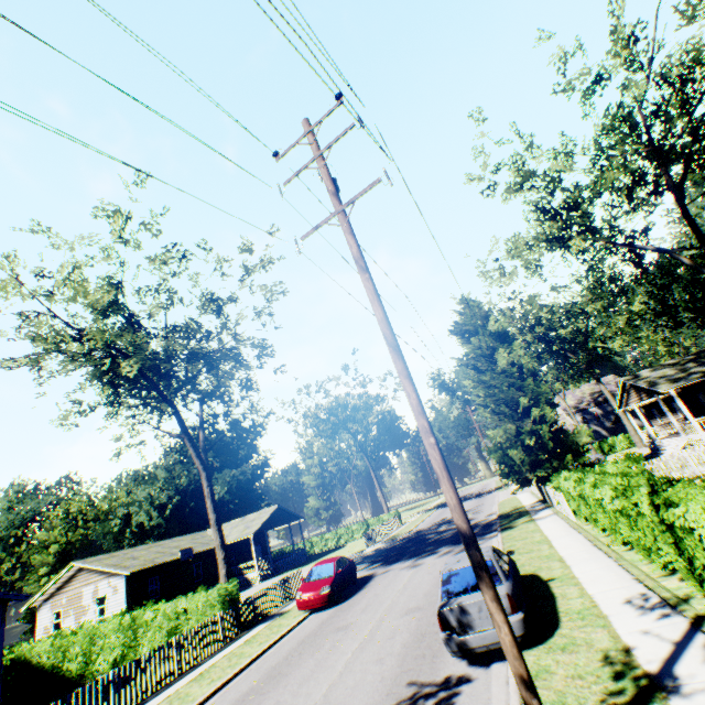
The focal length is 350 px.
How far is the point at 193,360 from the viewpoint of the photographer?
22375mm

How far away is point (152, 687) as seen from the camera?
40.2ft

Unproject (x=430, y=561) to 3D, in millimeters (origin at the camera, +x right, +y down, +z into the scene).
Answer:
(4090, 10992, 18562)

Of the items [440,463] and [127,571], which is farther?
[127,571]

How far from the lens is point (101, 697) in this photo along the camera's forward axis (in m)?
10.9

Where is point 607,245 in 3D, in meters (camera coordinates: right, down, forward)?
(18.28, -7.70, 25.27)

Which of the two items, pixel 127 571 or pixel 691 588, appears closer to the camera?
pixel 691 588

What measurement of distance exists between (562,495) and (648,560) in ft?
26.1

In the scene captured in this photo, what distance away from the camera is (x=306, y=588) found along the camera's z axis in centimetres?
1647

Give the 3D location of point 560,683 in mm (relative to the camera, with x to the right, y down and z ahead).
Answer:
(3369, 5370, 5719)

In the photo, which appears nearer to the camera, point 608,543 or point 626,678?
point 626,678

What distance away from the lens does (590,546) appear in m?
11.9

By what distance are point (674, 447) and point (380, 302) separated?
107 feet

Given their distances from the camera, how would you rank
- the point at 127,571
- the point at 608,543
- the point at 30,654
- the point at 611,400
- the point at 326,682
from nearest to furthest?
the point at 326,682, the point at 608,543, the point at 30,654, the point at 127,571, the point at 611,400

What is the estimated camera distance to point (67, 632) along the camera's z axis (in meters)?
19.0

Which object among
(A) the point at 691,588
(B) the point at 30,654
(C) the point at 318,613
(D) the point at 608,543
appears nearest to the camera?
(A) the point at 691,588

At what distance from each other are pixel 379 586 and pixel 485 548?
9685mm

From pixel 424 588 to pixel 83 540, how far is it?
90.4 meters

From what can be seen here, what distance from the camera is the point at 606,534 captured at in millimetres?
13016

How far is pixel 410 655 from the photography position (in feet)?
28.5

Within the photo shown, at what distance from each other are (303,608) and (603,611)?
506 inches

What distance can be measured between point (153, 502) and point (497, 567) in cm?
5526

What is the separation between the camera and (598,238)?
26.2 meters
